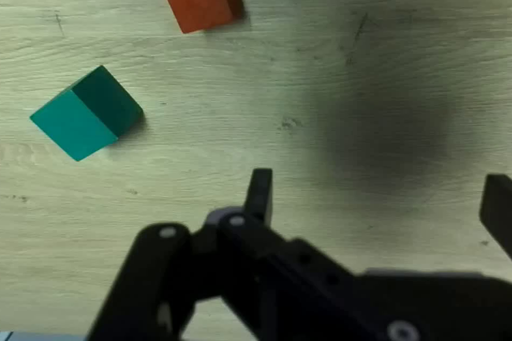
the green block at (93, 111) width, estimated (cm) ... 6.9
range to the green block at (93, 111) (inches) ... 12.2
